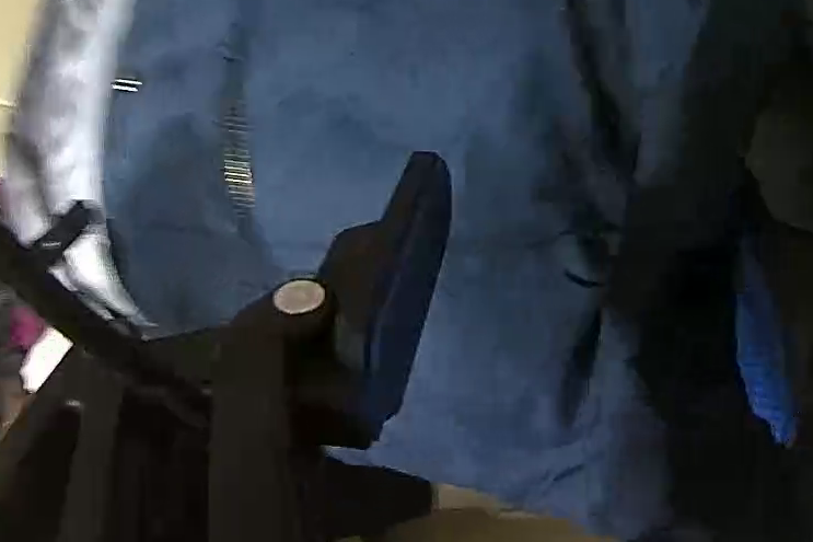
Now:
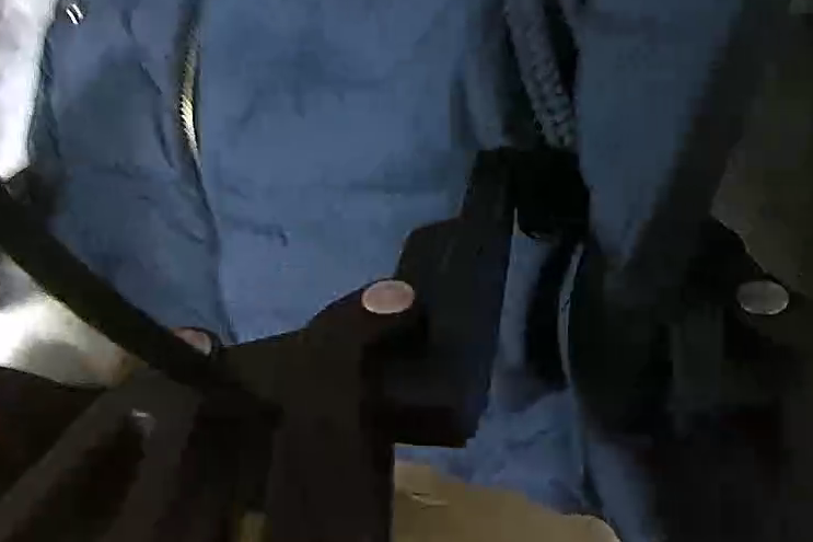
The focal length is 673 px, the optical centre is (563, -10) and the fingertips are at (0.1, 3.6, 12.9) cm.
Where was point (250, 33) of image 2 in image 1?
[292, 98]
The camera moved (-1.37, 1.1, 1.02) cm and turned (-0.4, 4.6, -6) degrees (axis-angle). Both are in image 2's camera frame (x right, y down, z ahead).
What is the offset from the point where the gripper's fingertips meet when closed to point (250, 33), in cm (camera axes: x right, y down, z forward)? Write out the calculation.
Match in image 1: (292, 98)
Lens distortion: too large to triangulate
Depth by eye ≈ 18.6 cm
Right of the camera ≈ -9.4 cm
Down from the camera ≈ 1.3 cm
From the fingertips = (right, down, depth) − fingertips = (-9.4, 1.3, 18.6) − (0.1, 3.6, 12.9) = (-9.5, -2.3, 5.7) cm
Would closing now pinch that exact spot? no
